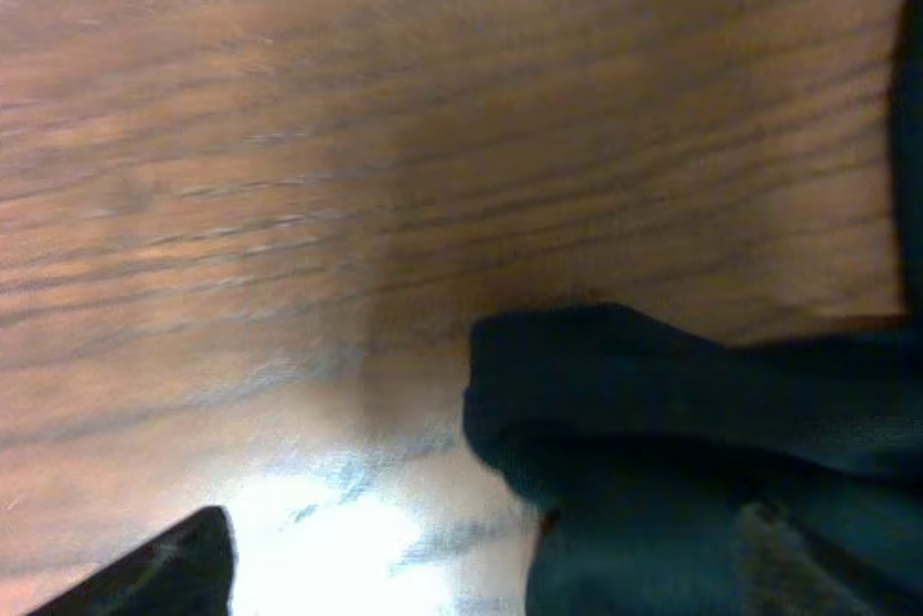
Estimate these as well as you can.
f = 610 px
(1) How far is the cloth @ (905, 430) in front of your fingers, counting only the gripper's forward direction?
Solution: The gripper's remaining advance to be level with the cloth @ (905, 430) is 41 mm.
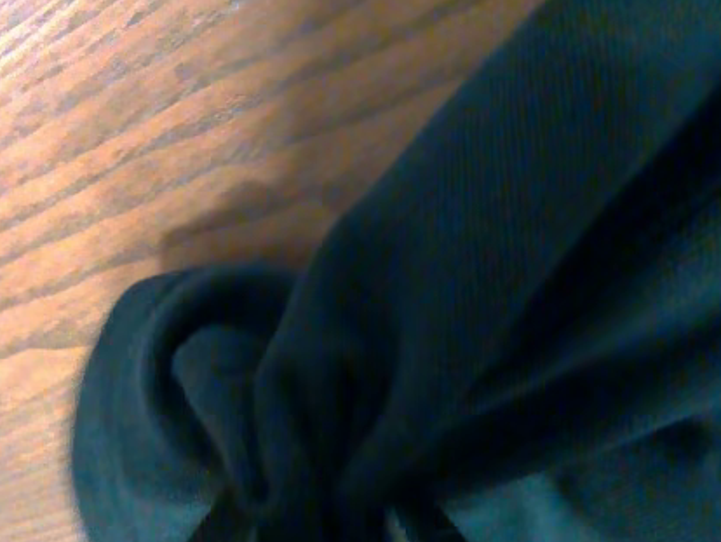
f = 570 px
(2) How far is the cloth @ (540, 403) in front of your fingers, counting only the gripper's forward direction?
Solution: The gripper's remaining advance to be level with the cloth @ (540, 403) is 27 mm.
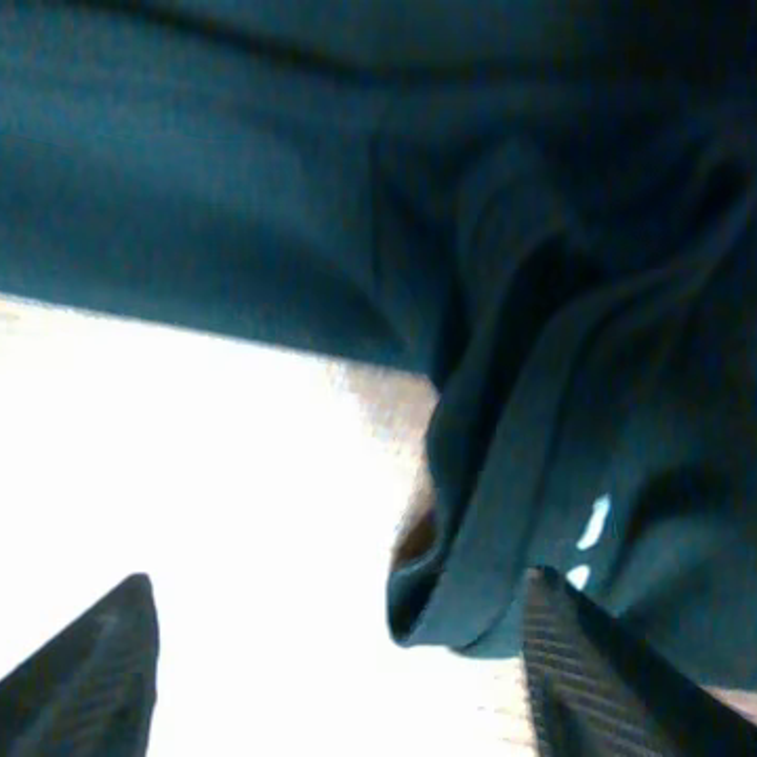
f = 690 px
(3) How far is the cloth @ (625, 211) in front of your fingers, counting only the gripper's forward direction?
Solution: The gripper's remaining advance to be level with the cloth @ (625, 211) is 97 mm.
